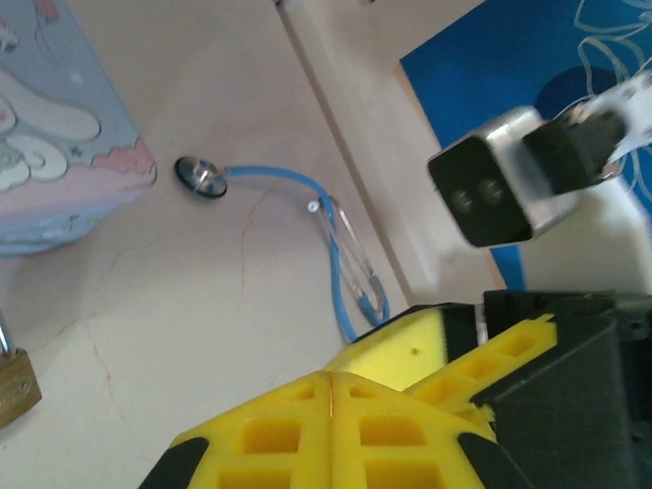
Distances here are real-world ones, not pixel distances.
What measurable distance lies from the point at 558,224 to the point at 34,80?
216 millimetres

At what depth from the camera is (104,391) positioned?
0.690ft

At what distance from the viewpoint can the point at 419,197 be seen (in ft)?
2.164

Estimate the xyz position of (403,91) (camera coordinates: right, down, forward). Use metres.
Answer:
(0.127, -0.251, 0.655)

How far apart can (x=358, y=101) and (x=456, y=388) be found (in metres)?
0.661

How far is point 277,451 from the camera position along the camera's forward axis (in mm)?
71

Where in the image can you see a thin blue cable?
(319,188)

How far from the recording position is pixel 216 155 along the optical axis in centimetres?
37.3

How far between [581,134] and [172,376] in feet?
0.793

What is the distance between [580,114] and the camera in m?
0.124

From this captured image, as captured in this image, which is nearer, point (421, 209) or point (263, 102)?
point (263, 102)

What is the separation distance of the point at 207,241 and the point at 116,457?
0.159 meters

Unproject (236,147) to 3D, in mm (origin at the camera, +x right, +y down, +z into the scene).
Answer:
(-91, -98, 405)

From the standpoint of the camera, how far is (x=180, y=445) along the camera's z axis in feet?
0.202

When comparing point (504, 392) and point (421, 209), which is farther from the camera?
point (421, 209)

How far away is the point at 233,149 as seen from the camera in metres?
0.400

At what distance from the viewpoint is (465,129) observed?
617 millimetres

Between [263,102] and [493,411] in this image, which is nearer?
[493,411]
